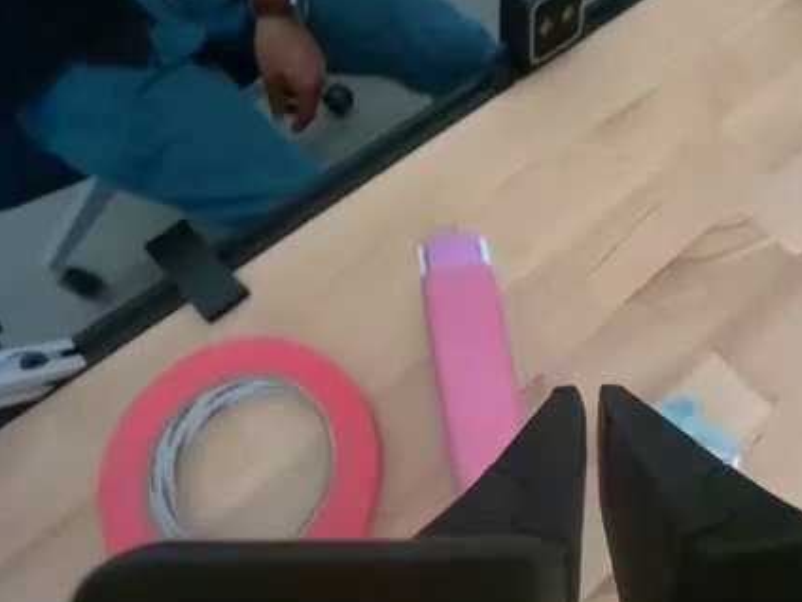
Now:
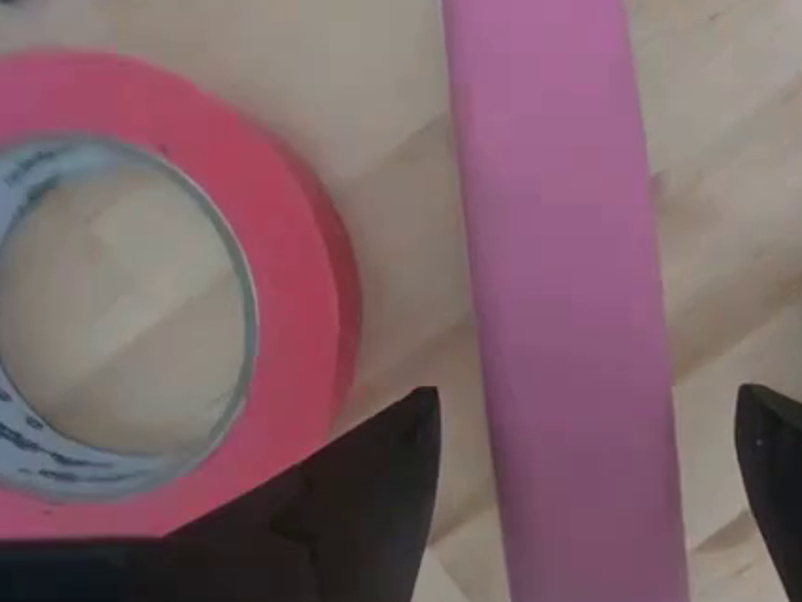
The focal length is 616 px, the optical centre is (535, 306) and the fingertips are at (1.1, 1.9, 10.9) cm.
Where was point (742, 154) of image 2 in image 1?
[583, 359]
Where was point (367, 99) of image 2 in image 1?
[385, 353]
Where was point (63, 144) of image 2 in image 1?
[242, 381]
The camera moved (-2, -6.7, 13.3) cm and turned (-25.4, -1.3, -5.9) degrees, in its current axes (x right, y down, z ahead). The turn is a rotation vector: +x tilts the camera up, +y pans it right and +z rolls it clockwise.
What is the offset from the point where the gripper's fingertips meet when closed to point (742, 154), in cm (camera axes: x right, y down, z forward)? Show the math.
Match in image 1: (583, 359)
Lens distortion: small
Without the rotation = (583, 359) rotated by (25.4, 1.3, 5.9) degrees = (610, 82)
Parallax in x = 610 − 742 = -132 px
Pixels from centre = 610 − 535 = 75 px
Depth = (focal length × move right − pixels from centre × move ahead) / parallax = (616 × (-2) − 75 × 13.3) / (-132) = (-1232 − 997.5) / (-132) = -2229.5 / (-132) = 16.9 cm
Right of the camera = (x − centre x) × depth / focal length = (742 − 535) × 16.9 / 616 = 5.7 cm
Down from the camera = (y − centre y) × depth / focal length = (154 − 306) × 16.9 / 616 = -4.2 cm
From the fingertips = (right, down, depth) − fingertips = (5.7, -4.2, 16.9) − (1.1, 1.9, 10.9) = (4.6, -6.1, 6.0) cm
Between the fingers? no
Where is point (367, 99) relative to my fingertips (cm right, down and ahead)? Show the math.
Match in image 1: (385, 353)
Lens distortion: small
Without the rotation = (385, 353) rotated by (25.4, 1.3, 5.9) degrees = (400, 53)
Parallax in y = 53 − 99 = -46 px
Pixels from centre = 53 − 306 = -253 px
Depth = (focal length × move down − pixels from centre × move ahead) / parallax = (616 × (-6.7) − (-253) × 13.3) / (-46) = (-4127.2 − (-3364.9)) / (-46) = -762.3 / (-46) = 16.6 cm
Right of the camera = (x − centre x) × depth / focal length = (367 − 535) × 16.6 / 616 = -4.5 cm
Down from the camera = (y − centre y) × depth / focal length = (99 − 306) × 16.6 / 616 = -5.6 cm
From the fingertips = (right, down, depth) − fingertips = (-4.5, -5.6, 16.6) − (1.1, 1.9, 10.9) = (-5.6, -7.5, 5.7) cm
Between the fingers? no
